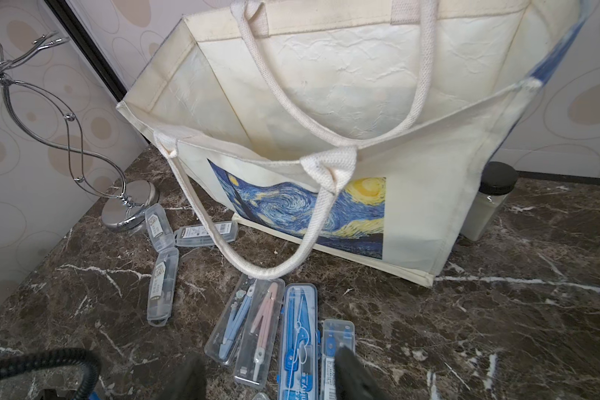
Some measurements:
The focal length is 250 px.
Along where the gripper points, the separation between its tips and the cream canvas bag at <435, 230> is 15.7 cm.
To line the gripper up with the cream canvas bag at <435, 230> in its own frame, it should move 16.5 cm to the right and 3.1 cm down.
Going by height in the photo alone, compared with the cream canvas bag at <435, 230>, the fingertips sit lower.
